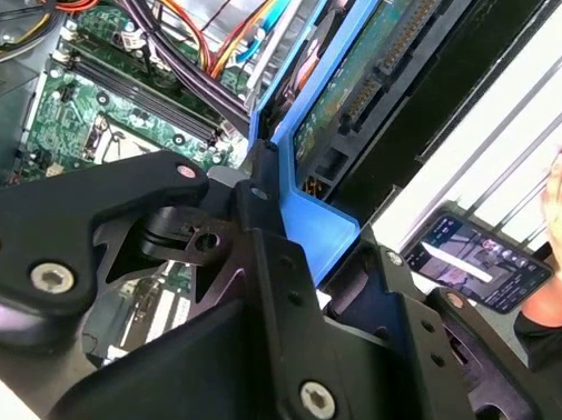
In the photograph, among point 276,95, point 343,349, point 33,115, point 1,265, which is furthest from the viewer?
point 33,115

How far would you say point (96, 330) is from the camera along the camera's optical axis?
1.272 feet

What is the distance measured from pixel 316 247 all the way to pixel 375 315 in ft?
0.099

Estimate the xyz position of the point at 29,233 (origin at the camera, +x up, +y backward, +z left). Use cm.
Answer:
(-0.4, -7.0, 4.1)

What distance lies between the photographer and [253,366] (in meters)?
0.071

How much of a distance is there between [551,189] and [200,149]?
340mm

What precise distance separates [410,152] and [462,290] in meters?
0.423

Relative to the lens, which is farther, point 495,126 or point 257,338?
point 495,126

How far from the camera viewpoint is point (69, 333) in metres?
0.066

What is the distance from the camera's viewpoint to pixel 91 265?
0.071 meters

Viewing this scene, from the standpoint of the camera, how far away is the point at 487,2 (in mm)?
107

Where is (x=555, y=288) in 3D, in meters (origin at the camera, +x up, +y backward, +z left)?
(-0.090, -0.508, -0.316)

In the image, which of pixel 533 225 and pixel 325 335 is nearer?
pixel 325 335

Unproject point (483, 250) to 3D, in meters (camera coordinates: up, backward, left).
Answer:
(-0.043, -0.471, -0.215)

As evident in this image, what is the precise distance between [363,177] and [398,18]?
4.4 cm

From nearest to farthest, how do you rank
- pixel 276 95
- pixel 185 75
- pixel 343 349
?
pixel 343 349, pixel 276 95, pixel 185 75

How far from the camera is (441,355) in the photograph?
0.088 m

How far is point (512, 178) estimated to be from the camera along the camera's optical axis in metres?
0.441

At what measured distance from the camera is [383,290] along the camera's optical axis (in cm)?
11.1

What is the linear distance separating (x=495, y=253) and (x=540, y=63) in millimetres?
195

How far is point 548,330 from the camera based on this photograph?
58.5cm

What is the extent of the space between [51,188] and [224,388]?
0.161 feet

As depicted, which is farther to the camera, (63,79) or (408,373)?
(63,79)
